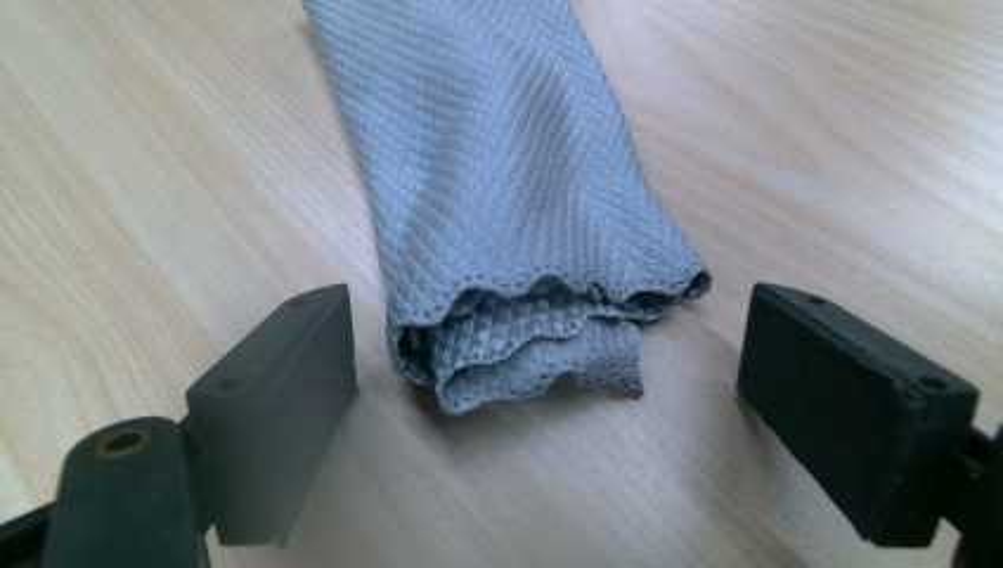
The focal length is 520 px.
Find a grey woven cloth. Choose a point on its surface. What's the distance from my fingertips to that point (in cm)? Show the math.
Where the fingertips would meet: pixel (541, 313), depth ≈ 11.2 cm
Grey woven cloth: pixel (538, 256), depth ≈ 9.1 cm
Forward = object depth - fingertip depth = 9.1 - 11.2 = -2.1 cm
Right of the fingertips ≈ -0.2 cm
Down from the fingertips ≈ -1.1 cm
Total distance = √(forward² + right² + down²) = √((-2.1)² + (-0.2)² + (-1.1)²) = 2.4 cm
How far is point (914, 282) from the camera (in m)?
0.116
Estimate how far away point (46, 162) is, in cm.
13.7
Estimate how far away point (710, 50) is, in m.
0.155
